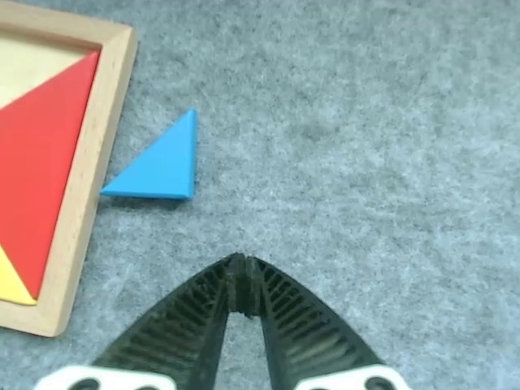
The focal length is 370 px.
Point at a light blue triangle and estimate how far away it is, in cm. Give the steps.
Pixel: (158, 166)
Edge pixels: (146, 150), (190, 197)
Apparent span = sqrt((190 - 146)**2 + (197 - 150)**2) = 64 px
Actual span ~ 2.5 cm
Distance from the camera = focal length * actual span / apparent span = 370 * 2.5 / 64 = 14.5 cm
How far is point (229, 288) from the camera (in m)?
0.11
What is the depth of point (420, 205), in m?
0.14
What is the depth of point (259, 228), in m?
0.14
